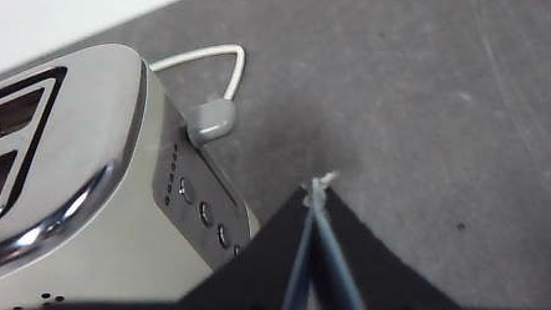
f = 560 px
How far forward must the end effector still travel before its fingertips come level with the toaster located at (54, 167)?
That'd be 10.2cm.
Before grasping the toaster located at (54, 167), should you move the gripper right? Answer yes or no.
no
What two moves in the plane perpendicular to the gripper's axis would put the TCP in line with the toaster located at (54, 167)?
Move 11.7cm left and 4.8cm down.
